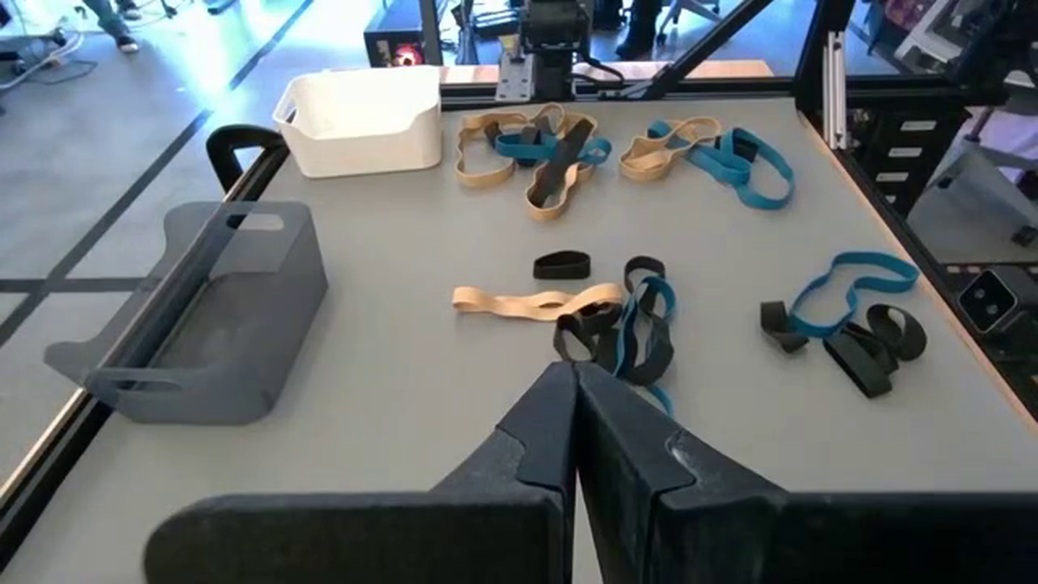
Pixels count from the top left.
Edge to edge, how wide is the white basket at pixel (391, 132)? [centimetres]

roughly 18.4 centimetres

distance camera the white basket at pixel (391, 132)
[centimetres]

roughly 62.1 centimetres

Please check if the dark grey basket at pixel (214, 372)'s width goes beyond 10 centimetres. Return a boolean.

true

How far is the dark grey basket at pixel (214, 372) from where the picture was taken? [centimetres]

roughly 36.0 centimetres

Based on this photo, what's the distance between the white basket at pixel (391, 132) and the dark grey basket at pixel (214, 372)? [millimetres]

roughly 364 millimetres

